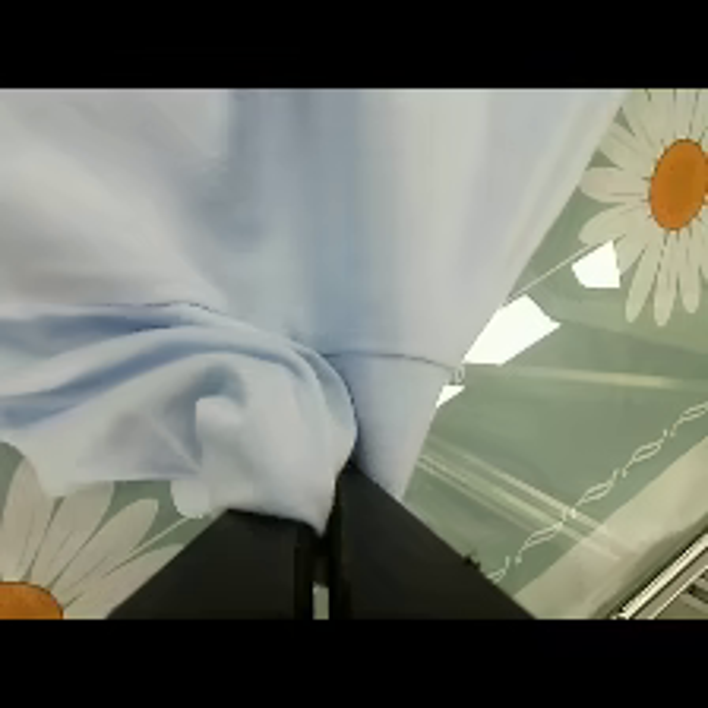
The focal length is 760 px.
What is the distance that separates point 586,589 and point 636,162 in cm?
19.9

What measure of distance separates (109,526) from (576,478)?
0.689 ft

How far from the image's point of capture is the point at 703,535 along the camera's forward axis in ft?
1.318

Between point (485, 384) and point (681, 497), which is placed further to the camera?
point (681, 497)

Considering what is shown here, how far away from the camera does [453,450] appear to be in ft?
0.991

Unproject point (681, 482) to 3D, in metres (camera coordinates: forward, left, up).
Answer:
(0.385, -0.178, -0.059)

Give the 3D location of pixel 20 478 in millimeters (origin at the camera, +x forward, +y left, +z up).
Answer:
(218, 89, -32)

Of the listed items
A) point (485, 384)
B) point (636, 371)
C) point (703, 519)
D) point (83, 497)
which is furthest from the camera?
point (703, 519)

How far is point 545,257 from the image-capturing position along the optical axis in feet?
0.993

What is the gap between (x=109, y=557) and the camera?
238 millimetres

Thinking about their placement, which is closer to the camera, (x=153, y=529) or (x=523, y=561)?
(x=153, y=529)

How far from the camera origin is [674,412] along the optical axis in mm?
369

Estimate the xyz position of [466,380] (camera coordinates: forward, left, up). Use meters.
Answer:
(0.297, -0.053, -0.006)

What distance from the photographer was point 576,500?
347 mm

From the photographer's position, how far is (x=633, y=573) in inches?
15.06

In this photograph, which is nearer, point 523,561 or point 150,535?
point 150,535

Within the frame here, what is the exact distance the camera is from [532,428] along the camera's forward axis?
32.2 centimetres

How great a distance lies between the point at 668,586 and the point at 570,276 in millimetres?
182

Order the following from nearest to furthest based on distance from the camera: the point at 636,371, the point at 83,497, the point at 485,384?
the point at 83,497, the point at 485,384, the point at 636,371

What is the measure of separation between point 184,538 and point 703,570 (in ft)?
0.918

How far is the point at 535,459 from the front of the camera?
1.074 feet

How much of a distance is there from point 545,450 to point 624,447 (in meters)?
0.052

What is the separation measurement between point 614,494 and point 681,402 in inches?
2.24
